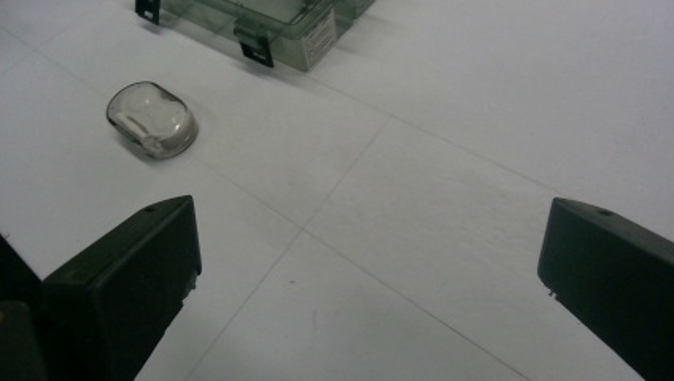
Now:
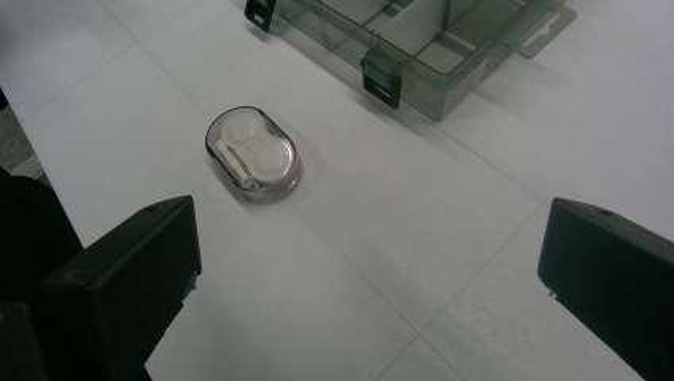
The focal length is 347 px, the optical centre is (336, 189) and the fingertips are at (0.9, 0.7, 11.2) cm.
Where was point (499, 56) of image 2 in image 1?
[346, 14]
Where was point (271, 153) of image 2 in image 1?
[166, 114]
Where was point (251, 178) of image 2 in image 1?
[150, 136]
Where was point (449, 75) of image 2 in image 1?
[297, 25]
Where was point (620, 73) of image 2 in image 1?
[441, 18]
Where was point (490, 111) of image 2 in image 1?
[347, 58]
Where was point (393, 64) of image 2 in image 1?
[256, 26]
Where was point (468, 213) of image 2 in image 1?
[334, 134]
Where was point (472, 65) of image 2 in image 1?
[318, 18]
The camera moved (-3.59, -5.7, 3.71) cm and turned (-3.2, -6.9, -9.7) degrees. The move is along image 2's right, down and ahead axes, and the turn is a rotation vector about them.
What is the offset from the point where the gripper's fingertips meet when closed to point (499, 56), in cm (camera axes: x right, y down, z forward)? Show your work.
Same point in image 1: (346, 14)
Lens distortion: small
Without the rotation = (346, 14) rotated by (3.2, 6.9, 9.7) degrees = (422, -6)
Parallax in x = 422 - 499 = -77 px
Pixels from centre = 422 - 336 = 86 px
Depth = (focal length * move right - pixels from centre * move ahead) / parallax = (347 * (-3.59) - 86 * 3.71) / (-77) = (-1245.73 - 319.06) / (-77) = -1564.79 / (-77) = 20.3 cm
Right of the camera = (x - centre x) * depth / focal length = (499 - 336) * 20.3 / 347 = 9.5 cm
Down from the camera = (y - centre y) * depth / focal length = (56 - 189) * 20.3 / 347 = -7.8 cm
From the fingertips = (right, down, depth) - fingertips = (9.5, -7.8, 20.3) - (0.9, 0.7, 11.2) = (8.6, -8.5, 9.1) cm
Between the fingers? no
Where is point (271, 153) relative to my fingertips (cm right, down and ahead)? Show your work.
Same point in image 1: (166, 114)
Lens distortion: small
Without the rotation = (166, 114) rotated by (3.2, 6.9, 9.7) degrees = (229, 74)
Parallax in y = 74 - 153 = -79 px
Pixels from centre = 74 - 189 = -115 px
Depth = (focal length * move down - pixels from centre * move ahead) / parallax = (347 * (-5.7) - (-115) * 3.71) / (-79) = (-1977.9 - (-426.65)) / (-79) = -1551.25 / (-79) = 19.6 cm
Right of the camera = (x - centre x) * depth / focal length = (271 - 336) * 19.6 / 347 = -3.7 cm
Down from the camera = (y - centre y) * depth / focal length = (153 - 189) * 19.6 / 347 = -2.0 cm
From the fingertips = (right, down, depth) - fingertips = (-3.7, -2.0, 19.6) - (0.9, 0.7, 11.2) = (-4.6, -2.7, 8.4) cm
Between the fingers? no
